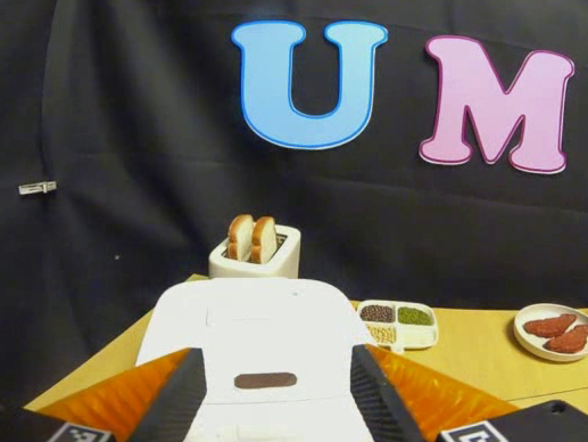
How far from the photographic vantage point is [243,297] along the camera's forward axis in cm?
42.4

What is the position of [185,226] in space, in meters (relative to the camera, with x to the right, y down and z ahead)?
(-0.260, 0.017, 0.850)

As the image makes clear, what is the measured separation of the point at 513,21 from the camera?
22.10 inches

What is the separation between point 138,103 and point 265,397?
2.482ft

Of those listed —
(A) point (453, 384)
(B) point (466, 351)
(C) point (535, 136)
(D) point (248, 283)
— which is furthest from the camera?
(C) point (535, 136)

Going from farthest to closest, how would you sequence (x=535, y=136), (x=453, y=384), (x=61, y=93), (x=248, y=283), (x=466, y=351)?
(x=61, y=93), (x=535, y=136), (x=466, y=351), (x=248, y=283), (x=453, y=384)

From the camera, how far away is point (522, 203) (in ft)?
2.27

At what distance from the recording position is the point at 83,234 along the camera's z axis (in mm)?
830

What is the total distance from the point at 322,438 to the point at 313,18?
2.611 ft

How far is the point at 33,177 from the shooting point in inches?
28.53

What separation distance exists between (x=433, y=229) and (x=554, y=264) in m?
0.34

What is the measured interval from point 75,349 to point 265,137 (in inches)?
33.99

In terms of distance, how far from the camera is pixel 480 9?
571 mm

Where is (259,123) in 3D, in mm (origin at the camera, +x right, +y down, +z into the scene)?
(-73, -238, 758)

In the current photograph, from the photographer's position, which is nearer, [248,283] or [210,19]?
[248,283]

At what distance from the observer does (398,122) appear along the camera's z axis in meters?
0.70

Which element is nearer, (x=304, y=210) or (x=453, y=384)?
(x=453, y=384)

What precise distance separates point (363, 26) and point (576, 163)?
59.2 centimetres

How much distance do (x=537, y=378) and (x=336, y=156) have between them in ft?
2.11

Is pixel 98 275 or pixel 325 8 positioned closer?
pixel 325 8

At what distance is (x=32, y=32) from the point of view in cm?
59.1

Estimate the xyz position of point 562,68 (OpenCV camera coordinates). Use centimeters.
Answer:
(60.2, -35.2, 56.7)

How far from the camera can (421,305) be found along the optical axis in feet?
2.32
